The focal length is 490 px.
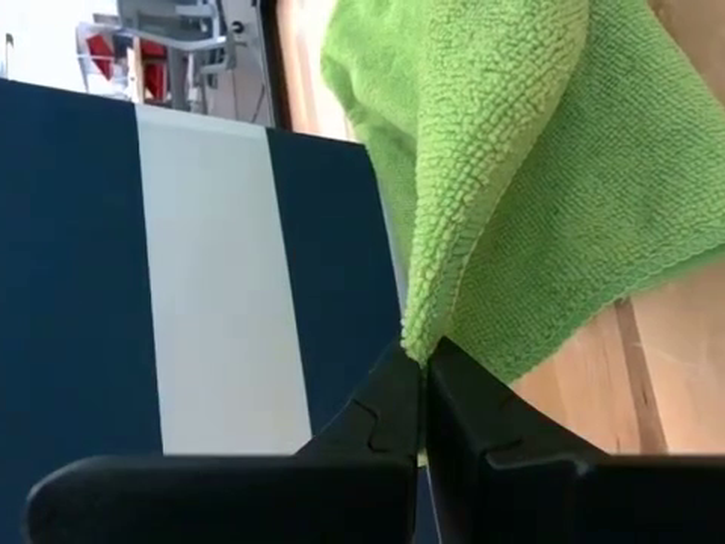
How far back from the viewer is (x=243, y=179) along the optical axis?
10.37 inches

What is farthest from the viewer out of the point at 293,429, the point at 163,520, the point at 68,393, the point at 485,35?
the point at 293,429

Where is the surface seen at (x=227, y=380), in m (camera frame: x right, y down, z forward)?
(-0.062, 0.050, 0.226)

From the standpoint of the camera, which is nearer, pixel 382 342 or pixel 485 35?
pixel 485 35

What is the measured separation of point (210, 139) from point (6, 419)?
0.157m

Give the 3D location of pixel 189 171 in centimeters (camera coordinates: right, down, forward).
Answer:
(-8.8, -5.1, 25.0)

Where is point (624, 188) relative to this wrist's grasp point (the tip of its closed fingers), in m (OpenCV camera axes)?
(0.058, -0.043, 0.020)

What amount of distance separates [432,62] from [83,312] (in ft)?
0.562

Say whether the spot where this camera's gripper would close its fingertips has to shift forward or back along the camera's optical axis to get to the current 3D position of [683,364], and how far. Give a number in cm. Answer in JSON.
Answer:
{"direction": "forward", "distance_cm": 4.4}

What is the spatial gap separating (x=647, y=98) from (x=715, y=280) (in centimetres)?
5.9

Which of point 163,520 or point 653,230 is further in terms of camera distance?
point 653,230

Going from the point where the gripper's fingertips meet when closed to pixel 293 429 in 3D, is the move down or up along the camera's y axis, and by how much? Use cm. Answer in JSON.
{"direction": "down", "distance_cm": 5.6}

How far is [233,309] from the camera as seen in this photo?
237 mm

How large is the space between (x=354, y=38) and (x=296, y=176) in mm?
79

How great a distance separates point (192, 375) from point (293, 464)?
20.0 cm

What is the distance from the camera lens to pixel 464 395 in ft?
0.244

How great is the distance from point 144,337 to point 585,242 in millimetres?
179

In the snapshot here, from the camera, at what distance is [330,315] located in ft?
0.867

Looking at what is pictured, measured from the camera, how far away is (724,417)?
0.467ft

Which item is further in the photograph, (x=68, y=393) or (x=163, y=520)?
(x=68, y=393)

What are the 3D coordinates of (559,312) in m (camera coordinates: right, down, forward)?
(0.055, 0.011, 0.135)

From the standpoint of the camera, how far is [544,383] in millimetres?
210

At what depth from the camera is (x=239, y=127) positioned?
27.4 cm

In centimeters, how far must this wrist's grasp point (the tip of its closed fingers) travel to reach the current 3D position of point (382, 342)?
16.9

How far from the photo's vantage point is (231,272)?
243 millimetres

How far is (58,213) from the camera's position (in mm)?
212

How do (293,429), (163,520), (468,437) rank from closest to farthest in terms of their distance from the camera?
(163,520)
(468,437)
(293,429)
